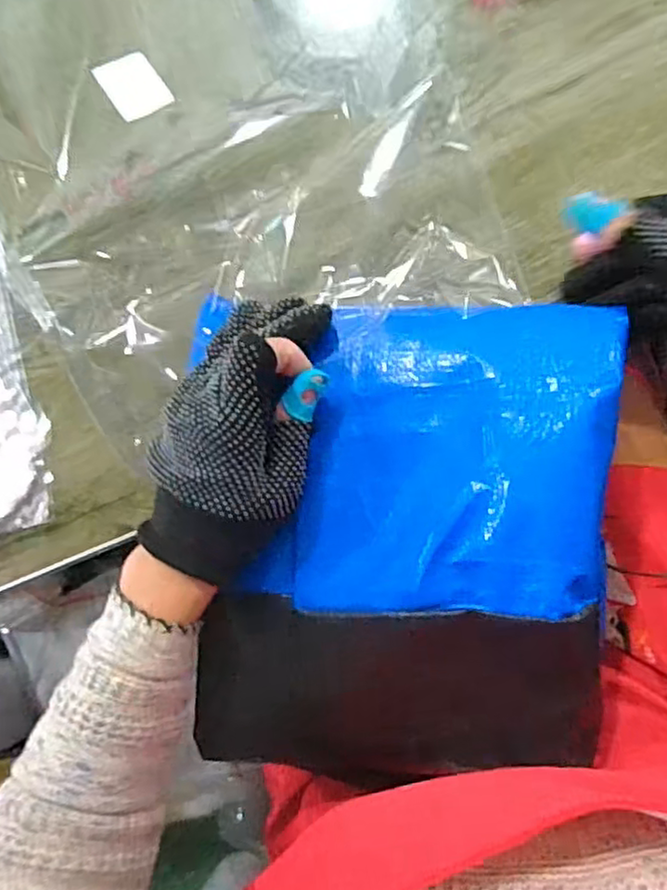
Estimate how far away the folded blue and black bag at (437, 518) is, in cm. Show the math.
Edge pixels: (409, 307), (409, 782)
Real size ≈ 25.2 cm
Apparent size = 782 - 307 = 475 px
Focal length ≈ 670 px
Depth = focal length × real size / apparent size = 670 × 25.2 / 475 = 35.5 cm
